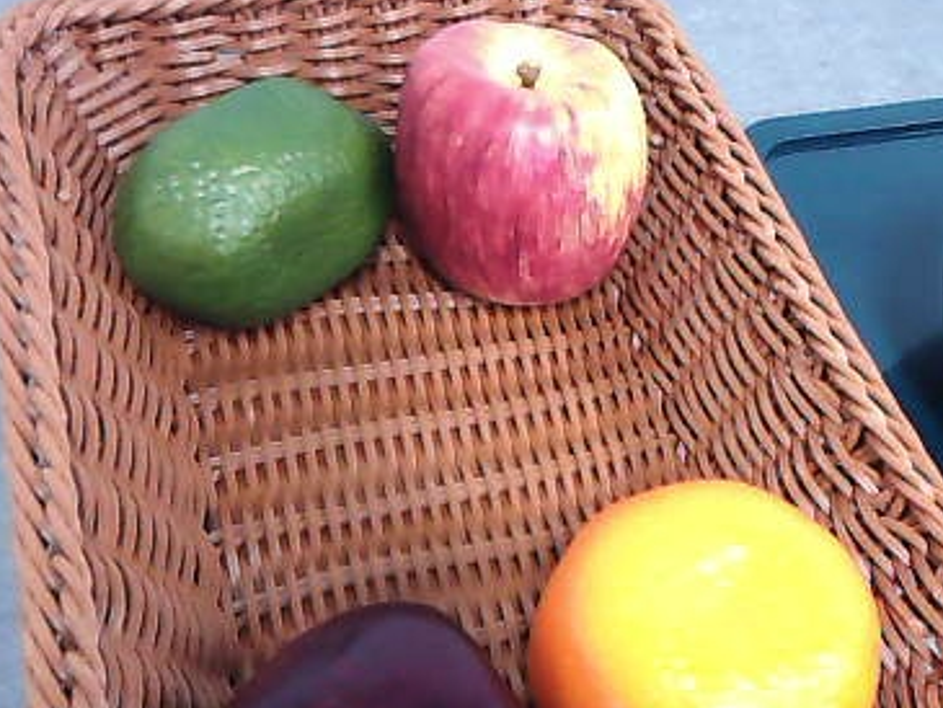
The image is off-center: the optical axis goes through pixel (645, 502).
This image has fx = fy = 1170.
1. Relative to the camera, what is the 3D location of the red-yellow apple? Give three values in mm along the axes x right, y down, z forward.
(-32, -89, 304)
